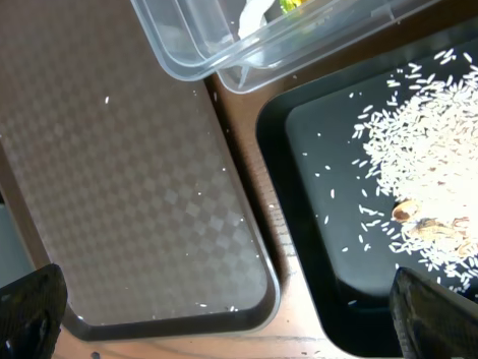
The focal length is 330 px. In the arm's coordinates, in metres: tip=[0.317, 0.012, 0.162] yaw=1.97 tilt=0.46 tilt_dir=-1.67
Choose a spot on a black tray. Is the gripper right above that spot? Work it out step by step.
Black tray: pixel (309, 116)
Where the gripper would land: (315, 178)
Gap right in the picture ~ -0.007 m
Gap up in the picture ~ 0.045 m
Picture right, in the arm's axes = (cos(yaw), sin(yaw)) = (cos(1.97), sin(1.97)) = (-0.389, 0.921)
Picture up, in the arm's axes = (-sin(yaw), cos(yaw)) = (-0.921, -0.389)
Move = gap right * picture right + gap up * picture up = -0.007 * (-0.389, 0.921) + 0.045 * (-0.921, -0.389) = (-0.039, -0.024) m
New position = tip + move = (0.317, 0.012) + (-0.039, -0.024) = (0.278, -0.012) m
Length of the move = sqrt((-0.039)**2 + (-0.024)**2) = 0.046 m
Lined up (within 0.02 m)? 0.046 >= 0.02, so no
